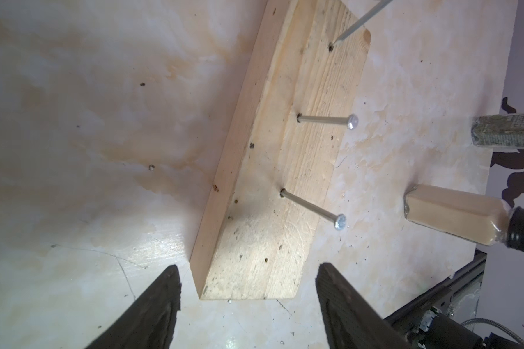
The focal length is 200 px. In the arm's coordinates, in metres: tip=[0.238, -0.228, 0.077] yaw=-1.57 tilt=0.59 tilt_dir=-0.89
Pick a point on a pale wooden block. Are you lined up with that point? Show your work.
Pale wooden block: pixel (257, 230)
Where the gripper would land: (225, 249)
Gap right in the picture: about 0.022 m
Gap up in the picture: about 0.008 m
Picture right, in the arm's axes = (cos(yaw), sin(yaw)) = (cos(-1.57), sin(-1.57)) = (0.001, -1.000)
Picture up, in the arm's axes = (-sin(yaw), cos(yaw)) = (1.000, 0.001)
Move = gap right * picture right + gap up * picture up = 0.022 * (0.001, -1.000) + 0.008 * (1.000, 0.001) = (0.008, -0.022) m
New position = tip + move = (0.238, -0.228) + (0.008, -0.022) = (0.246, -0.250) m
Distance to move = sqrt(0.008^2 + (-0.022)^2) = 0.023 m
Lined up (within 0.02 m)? 0.023 >= 0.02, so no
